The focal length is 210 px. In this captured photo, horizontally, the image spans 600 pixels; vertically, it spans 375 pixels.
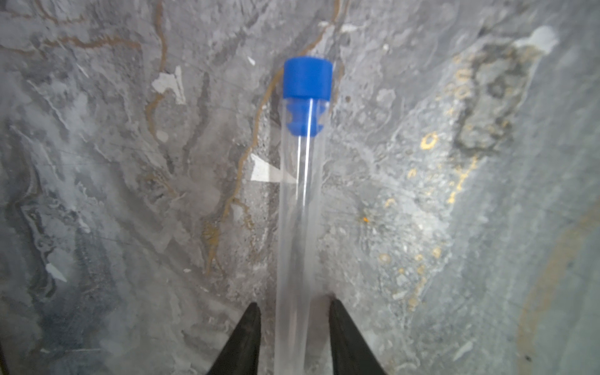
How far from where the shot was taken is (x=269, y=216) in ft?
0.29

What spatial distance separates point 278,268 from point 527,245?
9.6 cm

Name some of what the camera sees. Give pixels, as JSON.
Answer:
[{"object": "tube", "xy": [299, 211]}]

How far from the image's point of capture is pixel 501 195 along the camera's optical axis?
75 mm

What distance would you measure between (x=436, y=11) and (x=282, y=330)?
12.9 cm

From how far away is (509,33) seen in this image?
0.209ft

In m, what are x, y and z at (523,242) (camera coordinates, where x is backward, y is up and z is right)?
(-0.078, -0.017, 0.086)

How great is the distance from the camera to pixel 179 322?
0.11 m

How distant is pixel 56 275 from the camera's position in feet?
0.37

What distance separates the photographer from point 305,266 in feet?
0.30

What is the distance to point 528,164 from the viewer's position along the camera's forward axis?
0.235ft

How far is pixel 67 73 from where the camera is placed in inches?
3.35

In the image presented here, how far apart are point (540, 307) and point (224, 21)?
0.16 metres

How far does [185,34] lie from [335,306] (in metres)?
0.11

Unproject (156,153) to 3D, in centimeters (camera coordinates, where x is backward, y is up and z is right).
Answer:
(-8.9, 1.6, -5.8)
